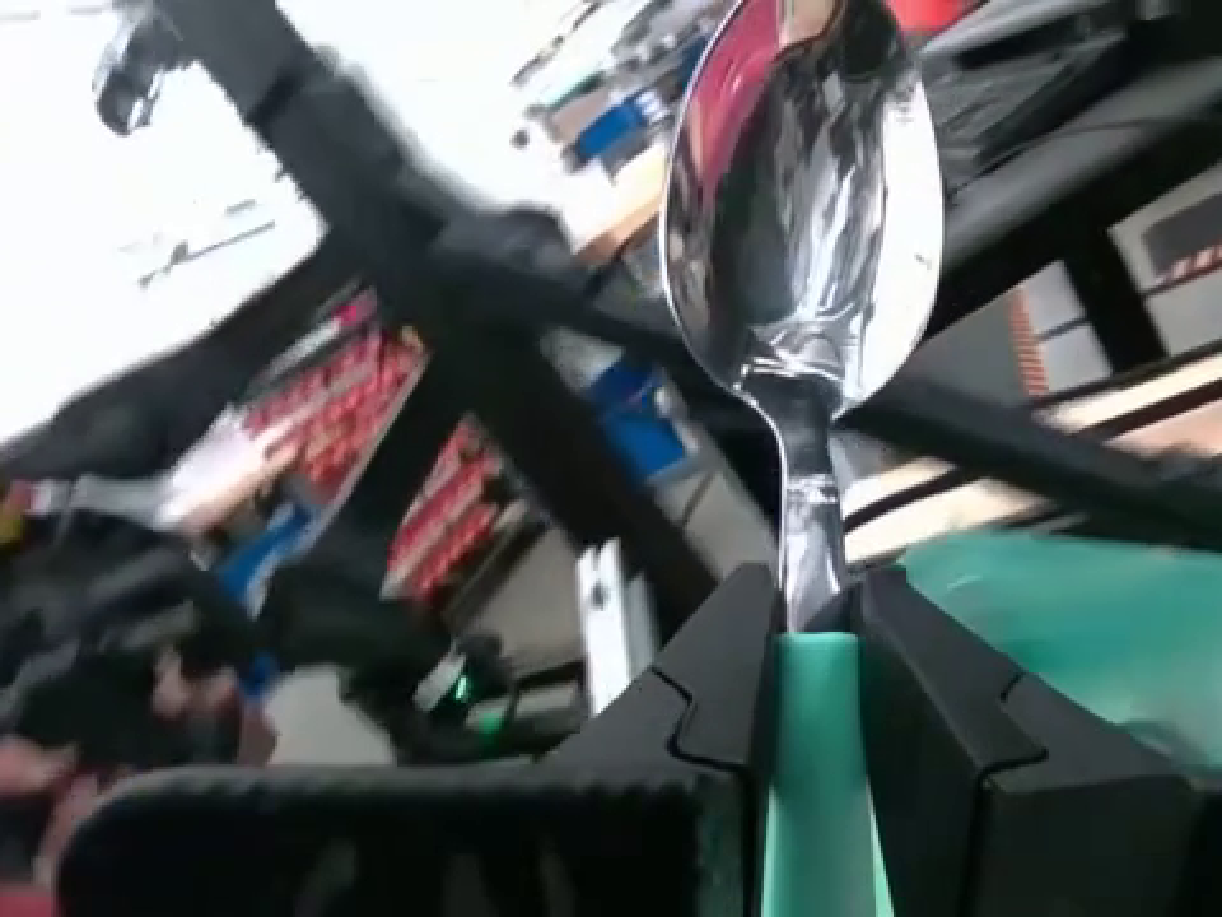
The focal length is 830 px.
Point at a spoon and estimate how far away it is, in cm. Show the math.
Position in the image: (805, 199)
Edge pixels: (675, 315), (927, 315)
Span in pixels = 927 − 675 = 252 px
Physical span ≈ 3.5 cm
Depth = focal length × physical span / span in pixels = 830 × 3.5 / 252 = 11.5 cm
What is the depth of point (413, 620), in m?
0.50
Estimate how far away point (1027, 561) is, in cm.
26.1
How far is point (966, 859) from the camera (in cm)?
6.4
